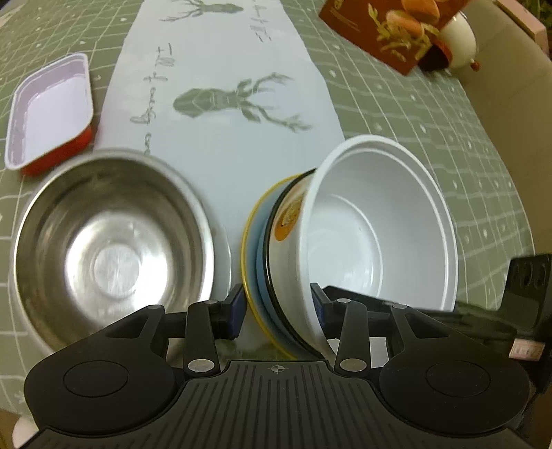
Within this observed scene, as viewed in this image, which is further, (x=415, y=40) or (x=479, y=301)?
(x=415, y=40)

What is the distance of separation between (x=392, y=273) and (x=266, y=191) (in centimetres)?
13.5

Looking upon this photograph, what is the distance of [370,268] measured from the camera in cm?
20.4

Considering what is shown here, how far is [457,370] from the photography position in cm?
4.8

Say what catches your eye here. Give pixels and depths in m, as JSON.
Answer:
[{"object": "steel bowl", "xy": [110, 241], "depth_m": 0.190}, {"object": "white bowl", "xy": [379, 221], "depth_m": 0.201}]

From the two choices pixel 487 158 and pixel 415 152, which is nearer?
pixel 415 152

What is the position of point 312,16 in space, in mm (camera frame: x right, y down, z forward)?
(77, -462, 417)

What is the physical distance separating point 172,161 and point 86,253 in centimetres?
12.1

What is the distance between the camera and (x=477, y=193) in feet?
1.195

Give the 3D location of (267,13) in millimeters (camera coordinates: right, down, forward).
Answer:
(-18, -420, 374)

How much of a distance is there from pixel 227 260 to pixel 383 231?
0.130 m

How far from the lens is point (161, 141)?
0.773 ft

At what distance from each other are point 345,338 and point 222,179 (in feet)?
0.654

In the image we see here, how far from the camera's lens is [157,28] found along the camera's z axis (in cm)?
29.1

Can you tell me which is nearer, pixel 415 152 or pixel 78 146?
pixel 78 146

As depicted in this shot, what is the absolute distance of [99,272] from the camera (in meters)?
0.180

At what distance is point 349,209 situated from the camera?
0.645ft

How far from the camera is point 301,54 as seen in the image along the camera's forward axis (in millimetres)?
344
